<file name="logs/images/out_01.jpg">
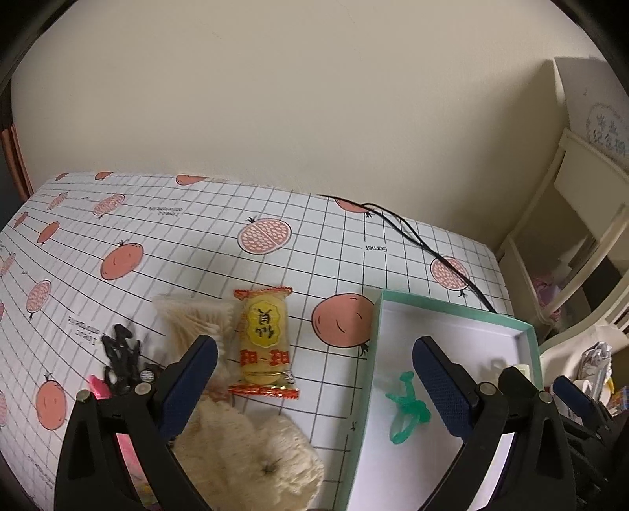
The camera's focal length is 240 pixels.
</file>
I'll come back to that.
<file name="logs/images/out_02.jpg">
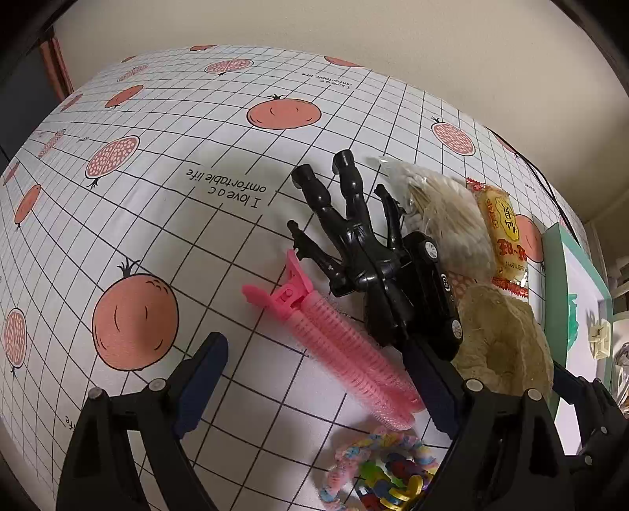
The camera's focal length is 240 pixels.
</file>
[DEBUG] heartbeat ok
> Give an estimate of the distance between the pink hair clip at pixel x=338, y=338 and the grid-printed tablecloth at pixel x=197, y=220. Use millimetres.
115
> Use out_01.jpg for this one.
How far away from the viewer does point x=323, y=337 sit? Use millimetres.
223
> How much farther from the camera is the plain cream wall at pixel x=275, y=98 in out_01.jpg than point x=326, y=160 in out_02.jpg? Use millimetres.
145
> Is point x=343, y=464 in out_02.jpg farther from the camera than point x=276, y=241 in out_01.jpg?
No.
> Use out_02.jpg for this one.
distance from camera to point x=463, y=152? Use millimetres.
216
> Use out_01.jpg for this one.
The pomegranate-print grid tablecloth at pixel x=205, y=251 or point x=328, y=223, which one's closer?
pomegranate-print grid tablecloth at pixel x=205, y=251
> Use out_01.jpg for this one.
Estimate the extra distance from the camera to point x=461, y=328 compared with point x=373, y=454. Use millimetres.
86
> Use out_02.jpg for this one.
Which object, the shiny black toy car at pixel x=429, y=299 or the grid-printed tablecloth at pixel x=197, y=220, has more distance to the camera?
grid-printed tablecloth
